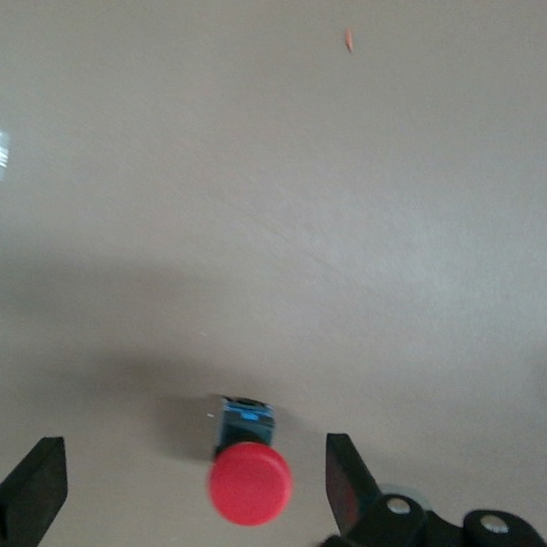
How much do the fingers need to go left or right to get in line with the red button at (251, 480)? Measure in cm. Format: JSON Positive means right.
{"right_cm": 2.2}
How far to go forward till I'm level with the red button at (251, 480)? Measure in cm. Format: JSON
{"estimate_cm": 3.9}
